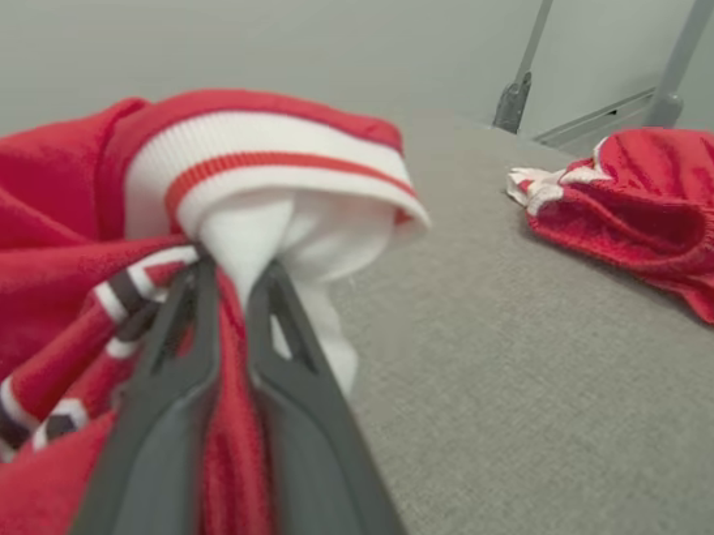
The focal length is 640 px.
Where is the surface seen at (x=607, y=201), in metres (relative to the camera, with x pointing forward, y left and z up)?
(0.395, -0.142, 0.039)

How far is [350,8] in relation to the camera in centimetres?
83.8

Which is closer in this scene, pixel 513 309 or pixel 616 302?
pixel 513 309

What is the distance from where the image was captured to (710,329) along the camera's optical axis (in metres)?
0.386

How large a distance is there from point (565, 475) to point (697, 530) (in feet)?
0.167

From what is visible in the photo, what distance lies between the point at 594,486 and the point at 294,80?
67.4 centimetres

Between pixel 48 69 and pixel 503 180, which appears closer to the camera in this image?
pixel 503 180

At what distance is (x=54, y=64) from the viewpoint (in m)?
0.577

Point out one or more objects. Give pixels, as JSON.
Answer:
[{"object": "garment", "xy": [11, 268]}]

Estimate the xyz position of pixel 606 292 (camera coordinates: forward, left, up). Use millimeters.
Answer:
(392, -139, -14)

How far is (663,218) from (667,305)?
0.171ft

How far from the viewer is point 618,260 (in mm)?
386

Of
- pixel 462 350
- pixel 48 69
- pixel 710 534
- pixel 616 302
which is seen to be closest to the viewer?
pixel 710 534

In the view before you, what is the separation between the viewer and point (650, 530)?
258 millimetres

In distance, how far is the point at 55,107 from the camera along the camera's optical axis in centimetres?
59.9

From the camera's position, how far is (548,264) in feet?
1.320

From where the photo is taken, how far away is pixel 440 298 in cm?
34.4

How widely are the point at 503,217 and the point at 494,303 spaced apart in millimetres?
111
